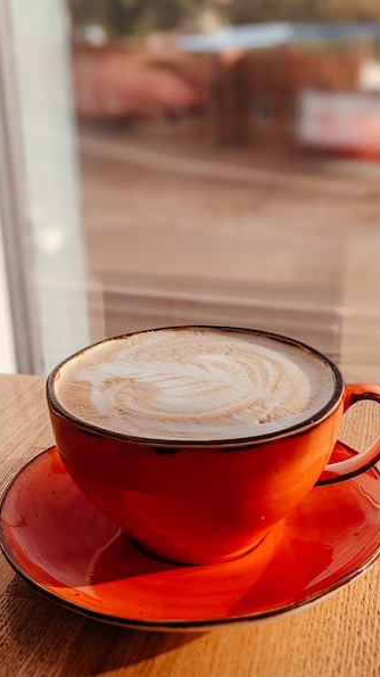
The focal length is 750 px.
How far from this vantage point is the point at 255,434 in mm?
278

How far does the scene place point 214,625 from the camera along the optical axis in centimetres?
26

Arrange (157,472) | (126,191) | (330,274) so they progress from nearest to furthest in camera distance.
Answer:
1. (157,472)
2. (330,274)
3. (126,191)

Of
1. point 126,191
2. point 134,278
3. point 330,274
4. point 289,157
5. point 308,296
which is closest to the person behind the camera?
point 308,296

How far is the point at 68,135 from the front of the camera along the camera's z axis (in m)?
1.34

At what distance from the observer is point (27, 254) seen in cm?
117

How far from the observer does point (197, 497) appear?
272mm

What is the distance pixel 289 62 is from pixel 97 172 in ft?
4.06

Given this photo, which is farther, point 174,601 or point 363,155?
point 363,155

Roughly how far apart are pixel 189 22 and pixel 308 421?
4082 mm

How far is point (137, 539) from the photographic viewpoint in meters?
0.31

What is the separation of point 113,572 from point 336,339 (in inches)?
27.3

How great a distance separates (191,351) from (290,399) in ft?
0.22

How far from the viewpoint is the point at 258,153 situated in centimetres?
423

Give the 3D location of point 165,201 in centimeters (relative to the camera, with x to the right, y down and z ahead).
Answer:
(-11, -61, 334)

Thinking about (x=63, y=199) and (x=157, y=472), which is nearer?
(x=157, y=472)

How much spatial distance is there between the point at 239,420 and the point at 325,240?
7.83 ft

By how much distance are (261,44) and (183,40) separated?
431mm

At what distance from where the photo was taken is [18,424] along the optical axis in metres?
0.45

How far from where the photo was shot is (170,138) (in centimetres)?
419

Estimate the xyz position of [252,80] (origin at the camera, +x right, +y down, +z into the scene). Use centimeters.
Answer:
(35, -145, 418)

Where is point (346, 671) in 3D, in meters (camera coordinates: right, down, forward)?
(0.06, 0.12, 0.27)

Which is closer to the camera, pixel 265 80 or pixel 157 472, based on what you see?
pixel 157 472
